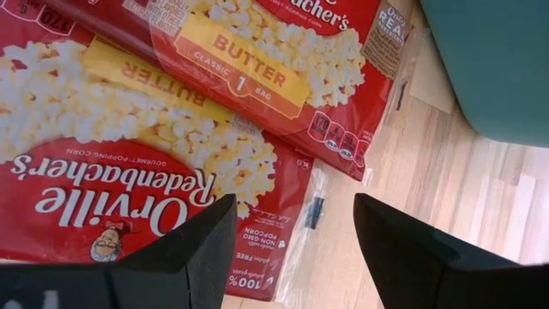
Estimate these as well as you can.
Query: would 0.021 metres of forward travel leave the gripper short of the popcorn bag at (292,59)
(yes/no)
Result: yes
